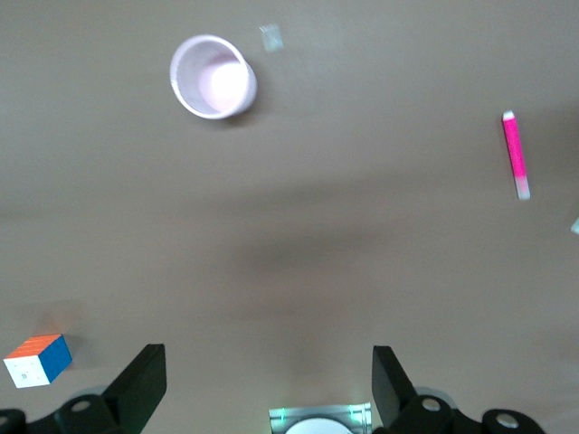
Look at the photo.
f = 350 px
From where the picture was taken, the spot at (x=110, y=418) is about 99 millimetres away.
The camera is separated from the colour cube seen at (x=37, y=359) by 576 millimetres.
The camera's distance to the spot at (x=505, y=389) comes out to 638 millimetres.
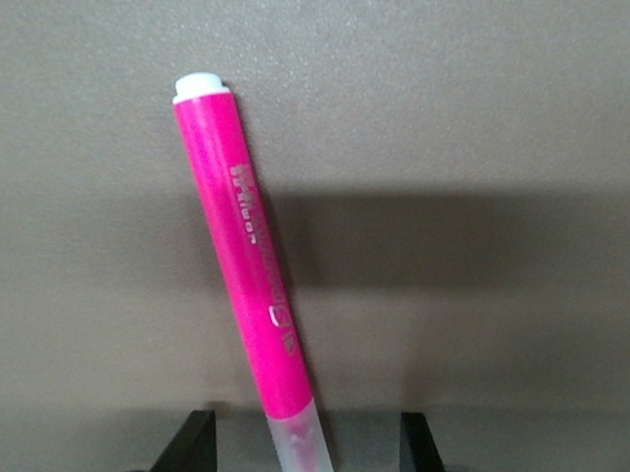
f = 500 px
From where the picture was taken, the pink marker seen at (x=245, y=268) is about 139 millimetres away.
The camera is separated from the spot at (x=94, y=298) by 154 millimetres.
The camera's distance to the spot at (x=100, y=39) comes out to 138 millimetres.
